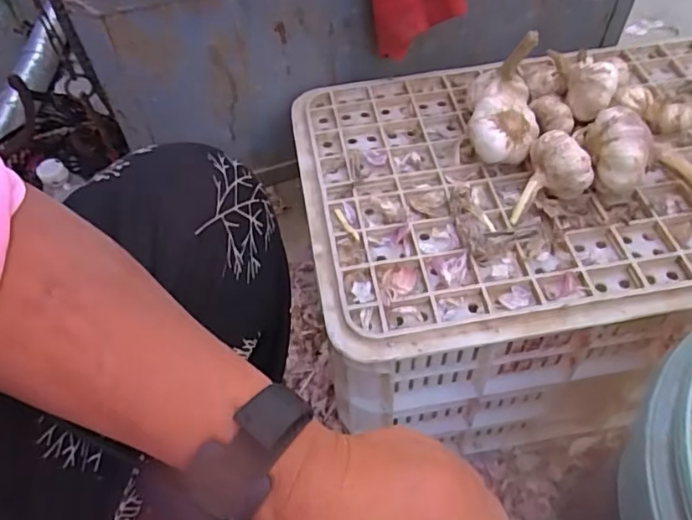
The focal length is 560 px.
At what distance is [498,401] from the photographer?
22.70 inches

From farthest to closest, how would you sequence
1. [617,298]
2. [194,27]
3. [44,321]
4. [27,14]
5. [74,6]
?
[27,14] > [194,27] > [74,6] > [617,298] > [44,321]

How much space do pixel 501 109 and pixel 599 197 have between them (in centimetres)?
12.1

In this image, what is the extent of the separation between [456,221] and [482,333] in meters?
0.112

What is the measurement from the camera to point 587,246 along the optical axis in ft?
1.603

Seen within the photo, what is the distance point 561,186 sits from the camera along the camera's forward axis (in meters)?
0.492

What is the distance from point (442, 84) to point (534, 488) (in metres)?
0.458

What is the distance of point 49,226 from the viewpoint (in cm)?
26.2

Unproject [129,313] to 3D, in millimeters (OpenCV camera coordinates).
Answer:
(-101, 25, 261)

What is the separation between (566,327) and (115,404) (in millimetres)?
340

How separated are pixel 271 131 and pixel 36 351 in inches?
18.13

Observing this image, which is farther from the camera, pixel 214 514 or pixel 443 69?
pixel 443 69

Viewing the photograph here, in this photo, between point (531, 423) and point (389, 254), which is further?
point (531, 423)

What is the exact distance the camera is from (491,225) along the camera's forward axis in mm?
503

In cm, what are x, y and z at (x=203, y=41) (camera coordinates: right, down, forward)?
(-14.5, -22.1, 56.6)

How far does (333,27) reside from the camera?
1.979ft

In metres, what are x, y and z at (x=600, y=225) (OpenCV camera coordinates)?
(0.224, -0.031, 0.493)

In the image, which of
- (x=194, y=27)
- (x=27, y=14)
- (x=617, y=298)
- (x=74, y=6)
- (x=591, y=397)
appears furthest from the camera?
(x=27, y=14)

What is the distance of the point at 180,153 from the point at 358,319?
0.187 meters

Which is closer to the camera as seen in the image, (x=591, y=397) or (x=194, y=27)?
(x=194, y=27)

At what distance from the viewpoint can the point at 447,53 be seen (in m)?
0.654

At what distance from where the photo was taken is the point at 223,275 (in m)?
0.348

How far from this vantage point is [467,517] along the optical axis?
236 mm
